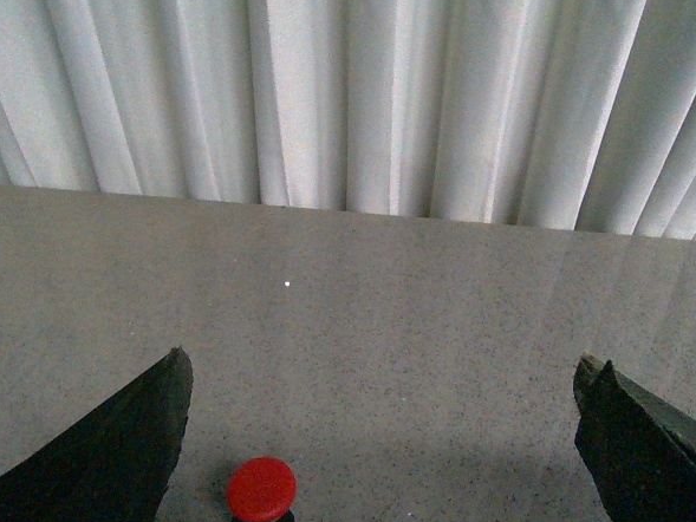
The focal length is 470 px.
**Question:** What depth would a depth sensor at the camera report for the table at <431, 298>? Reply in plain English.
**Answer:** I'd estimate 53.2 centimetres.

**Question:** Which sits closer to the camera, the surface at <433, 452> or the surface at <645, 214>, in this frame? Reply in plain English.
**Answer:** The surface at <433, 452> is in front.

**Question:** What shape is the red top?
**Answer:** Round, like a disc

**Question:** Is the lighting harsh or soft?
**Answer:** The lighting is fairly soft and a little dim.

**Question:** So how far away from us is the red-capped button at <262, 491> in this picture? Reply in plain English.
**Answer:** About 23.5 centimetres from the camera.

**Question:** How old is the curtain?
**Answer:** I can't tell the curtain's age from a photo.

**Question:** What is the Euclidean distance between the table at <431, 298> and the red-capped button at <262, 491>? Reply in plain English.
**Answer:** I get 33.6 centimetres.

